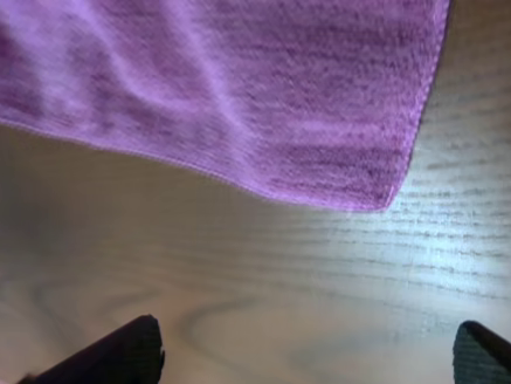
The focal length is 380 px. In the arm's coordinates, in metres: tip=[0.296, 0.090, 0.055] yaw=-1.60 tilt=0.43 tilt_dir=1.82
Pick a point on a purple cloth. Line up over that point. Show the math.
Purple cloth: at (263, 93)
Where the gripper would land: (376, 218)
Gap right in the picture ≈ -0.044 m
Gap up in the picture ≈ 0.045 m
Picture right, in the arm's axes = (cos(yaw), sin(yaw)) = (cos(-1.60), sin(-1.60)) = (-0.029, -1.000)
Picture up, in the arm's axes = (-sin(yaw), cos(yaw)) = (1.000, -0.029)
Move = gap right × picture right + gap up × picture up = -0.044 × (-0.029, -1.000) + 0.045 × (1.000, -0.029) = (0.046, 0.043) m
Target = tip + move = (0.296, 0.090) + (0.046, 0.043) = (0.342, 0.133) m
Length of the move = √(0.046² + 0.043²) = 0.063 m
Lined up already (within 0.02 m)? 0.063 ≥ 0.02, so no
